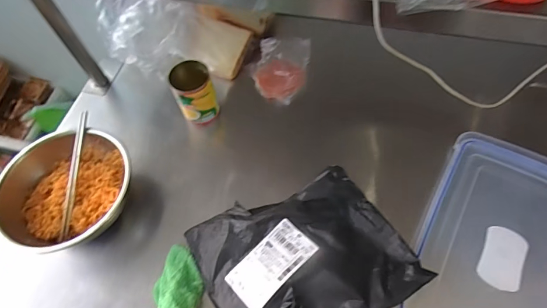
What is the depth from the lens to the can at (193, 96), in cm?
66.7
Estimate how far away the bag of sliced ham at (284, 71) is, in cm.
69.5
